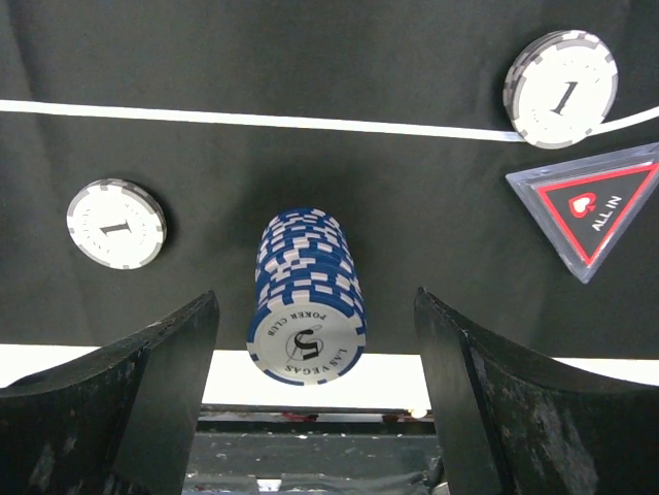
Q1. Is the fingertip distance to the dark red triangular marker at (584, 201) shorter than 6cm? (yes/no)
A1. No.

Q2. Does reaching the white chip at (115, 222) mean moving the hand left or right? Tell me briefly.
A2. Left for the white chip at (115, 222).

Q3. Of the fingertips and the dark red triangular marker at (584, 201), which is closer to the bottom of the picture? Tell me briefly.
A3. The fingertips are nearer the bottom of the picture than the dark red triangular marker at (584, 201).

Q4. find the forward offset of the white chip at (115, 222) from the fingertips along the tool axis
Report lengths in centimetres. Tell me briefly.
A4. 3.9cm more.

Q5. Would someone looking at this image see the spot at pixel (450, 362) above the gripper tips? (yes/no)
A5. No.

